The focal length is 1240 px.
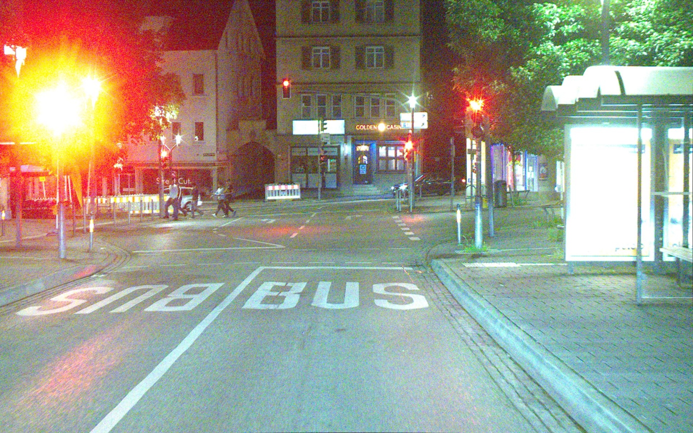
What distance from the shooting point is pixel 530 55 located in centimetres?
2183

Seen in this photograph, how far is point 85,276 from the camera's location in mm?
20626

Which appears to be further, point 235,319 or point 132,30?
point 132,30

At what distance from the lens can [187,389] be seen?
9070 mm

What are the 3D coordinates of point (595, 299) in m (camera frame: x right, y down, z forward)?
(2.94, 1.02, 14.51)

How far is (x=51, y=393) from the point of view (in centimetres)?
908

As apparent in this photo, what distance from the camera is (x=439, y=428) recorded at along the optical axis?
780cm

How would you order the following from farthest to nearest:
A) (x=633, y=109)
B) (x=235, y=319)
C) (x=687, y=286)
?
(x=687, y=286) > (x=633, y=109) > (x=235, y=319)

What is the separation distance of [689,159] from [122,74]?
1428 inches

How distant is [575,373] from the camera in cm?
891

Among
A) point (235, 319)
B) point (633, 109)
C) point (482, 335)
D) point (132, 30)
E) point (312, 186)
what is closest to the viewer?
point (482, 335)

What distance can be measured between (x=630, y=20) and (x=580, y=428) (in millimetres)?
14363

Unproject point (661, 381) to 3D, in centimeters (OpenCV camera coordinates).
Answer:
(219, 117, 855)

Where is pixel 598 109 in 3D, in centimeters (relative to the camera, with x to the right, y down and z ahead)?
(310, -124, 1506)

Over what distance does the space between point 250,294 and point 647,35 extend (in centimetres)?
828

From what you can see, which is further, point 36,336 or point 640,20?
point 640,20

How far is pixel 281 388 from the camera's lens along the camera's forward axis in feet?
30.1

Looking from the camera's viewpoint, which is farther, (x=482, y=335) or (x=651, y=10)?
(x=651, y=10)

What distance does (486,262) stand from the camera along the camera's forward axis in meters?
20.7

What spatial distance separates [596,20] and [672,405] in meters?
14.0

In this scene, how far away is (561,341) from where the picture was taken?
10668 millimetres

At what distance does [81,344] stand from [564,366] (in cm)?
496

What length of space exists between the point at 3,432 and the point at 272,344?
431 centimetres
